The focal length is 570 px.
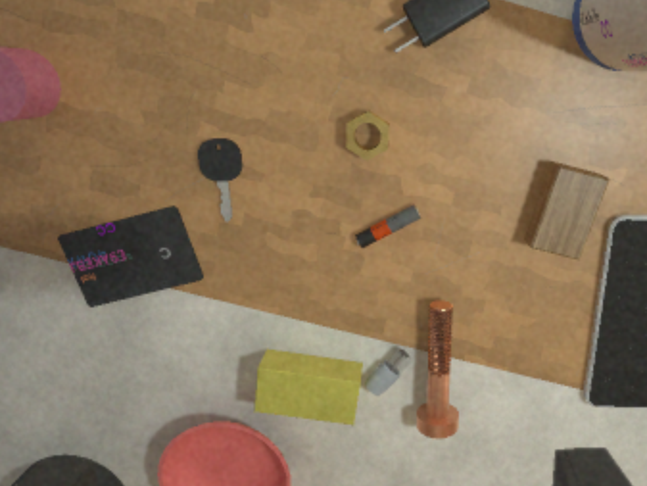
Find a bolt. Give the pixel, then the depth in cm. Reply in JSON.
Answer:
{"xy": [438, 408], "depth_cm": 38.3}

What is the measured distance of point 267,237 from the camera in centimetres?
38.8

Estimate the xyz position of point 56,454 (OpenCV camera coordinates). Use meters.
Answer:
(-0.200, 0.163, 0.463)

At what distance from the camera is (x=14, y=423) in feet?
1.505

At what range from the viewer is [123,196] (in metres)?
0.394

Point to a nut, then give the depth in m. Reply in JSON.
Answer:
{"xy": [358, 146], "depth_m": 0.349}

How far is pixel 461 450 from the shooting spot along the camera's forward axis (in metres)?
0.418

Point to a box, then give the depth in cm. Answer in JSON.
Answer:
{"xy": [308, 387], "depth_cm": 38.6}

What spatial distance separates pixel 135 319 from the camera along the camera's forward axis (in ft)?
1.379

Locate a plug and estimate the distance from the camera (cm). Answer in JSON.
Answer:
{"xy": [388, 371], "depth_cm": 39.1}

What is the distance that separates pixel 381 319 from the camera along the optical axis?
395 mm

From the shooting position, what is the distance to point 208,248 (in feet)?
1.301

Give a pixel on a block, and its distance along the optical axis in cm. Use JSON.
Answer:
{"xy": [565, 210], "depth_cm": 33.4}

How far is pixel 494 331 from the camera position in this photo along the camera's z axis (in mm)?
386

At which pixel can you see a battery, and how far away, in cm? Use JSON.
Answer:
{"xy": [388, 225], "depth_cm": 36.4}

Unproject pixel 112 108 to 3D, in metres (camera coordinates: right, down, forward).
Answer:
(-0.129, -0.084, 0.378)
